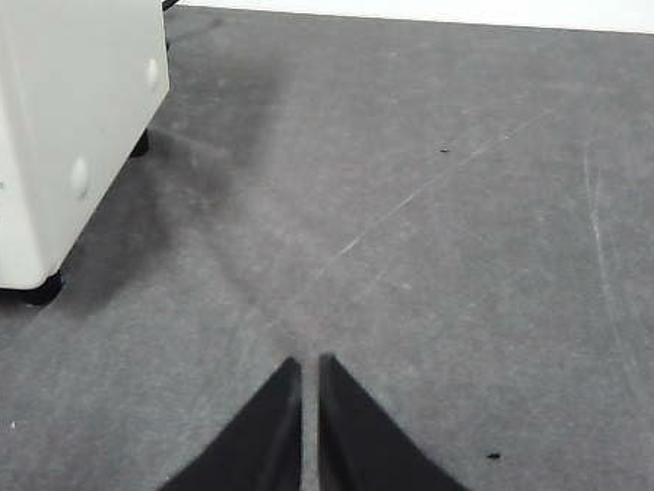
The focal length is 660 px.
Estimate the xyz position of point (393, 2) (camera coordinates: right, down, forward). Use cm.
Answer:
(6.6, -24.3, 65.3)

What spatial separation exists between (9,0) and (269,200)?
0.619 feet

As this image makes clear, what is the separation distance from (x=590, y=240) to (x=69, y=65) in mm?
276

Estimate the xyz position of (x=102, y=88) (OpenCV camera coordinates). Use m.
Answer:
(-0.104, -0.073, 0.302)

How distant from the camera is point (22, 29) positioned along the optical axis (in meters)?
0.224

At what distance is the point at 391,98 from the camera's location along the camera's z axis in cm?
50.5

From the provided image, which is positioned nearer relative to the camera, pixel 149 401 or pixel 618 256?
pixel 149 401

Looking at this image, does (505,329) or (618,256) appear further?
(618,256)

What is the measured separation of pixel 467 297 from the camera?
0.319m

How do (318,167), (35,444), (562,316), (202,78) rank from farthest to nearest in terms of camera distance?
1. (202,78)
2. (318,167)
3. (562,316)
4. (35,444)

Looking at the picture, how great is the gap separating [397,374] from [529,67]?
1.278 ft

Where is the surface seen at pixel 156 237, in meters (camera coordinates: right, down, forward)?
(-0.089, -0.004, 0.343)

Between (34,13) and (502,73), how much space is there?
0.417 metres

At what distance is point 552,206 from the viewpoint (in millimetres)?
388

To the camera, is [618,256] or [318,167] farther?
[318,167]

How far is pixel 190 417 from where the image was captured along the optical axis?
0.253m

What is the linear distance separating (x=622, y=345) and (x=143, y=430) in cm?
20.6

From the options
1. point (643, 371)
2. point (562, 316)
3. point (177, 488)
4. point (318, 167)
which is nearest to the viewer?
point (177, 488)

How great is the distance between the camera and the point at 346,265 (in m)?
0.334

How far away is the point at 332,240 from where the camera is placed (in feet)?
1.152

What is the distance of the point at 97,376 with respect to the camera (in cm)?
26.6

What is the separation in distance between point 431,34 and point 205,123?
283 mm

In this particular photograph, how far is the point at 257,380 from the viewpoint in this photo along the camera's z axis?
0.884ft
